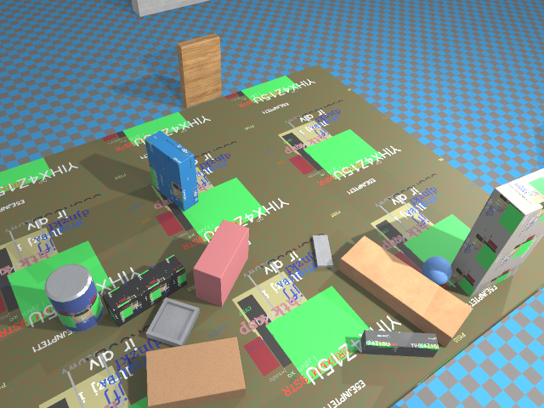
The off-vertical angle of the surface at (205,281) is 0 degrees.
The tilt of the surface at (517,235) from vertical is 0 degrees.
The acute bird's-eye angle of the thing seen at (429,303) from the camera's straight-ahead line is 51 degrees.
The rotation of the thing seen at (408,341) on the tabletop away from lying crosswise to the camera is 2 degrees.
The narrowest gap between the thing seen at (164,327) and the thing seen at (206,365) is 0.009m.
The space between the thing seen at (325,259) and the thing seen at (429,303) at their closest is 0.011m.
